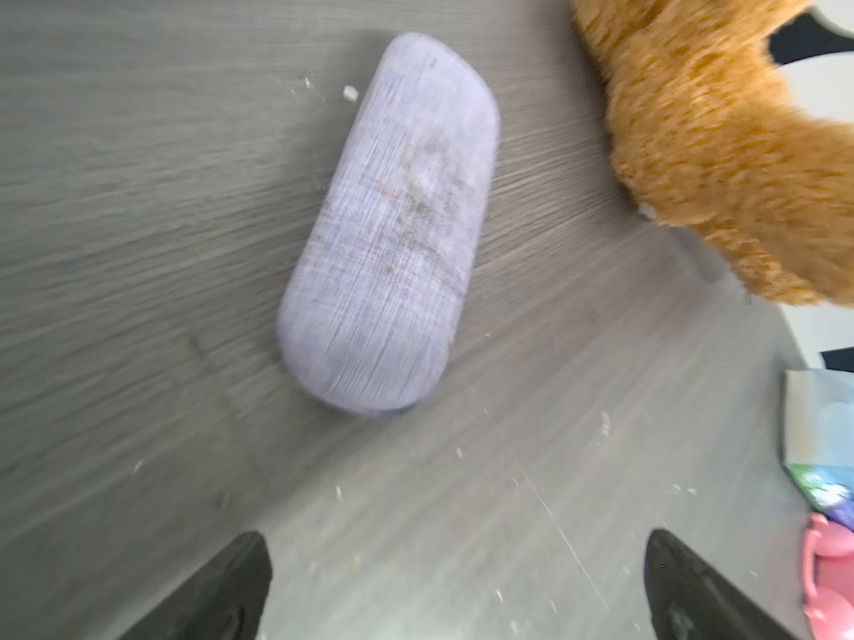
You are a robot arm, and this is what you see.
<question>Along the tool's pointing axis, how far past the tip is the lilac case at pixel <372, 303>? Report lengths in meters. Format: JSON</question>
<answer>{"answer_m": 0.05}</answer>
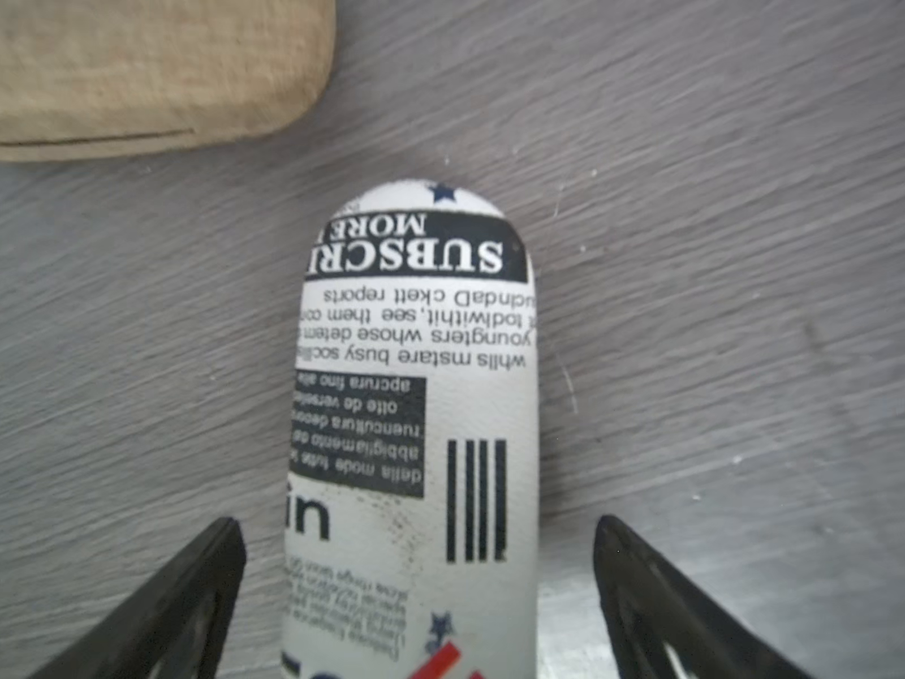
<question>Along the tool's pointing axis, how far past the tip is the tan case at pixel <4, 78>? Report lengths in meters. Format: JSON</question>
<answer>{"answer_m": 0.06}</answer>
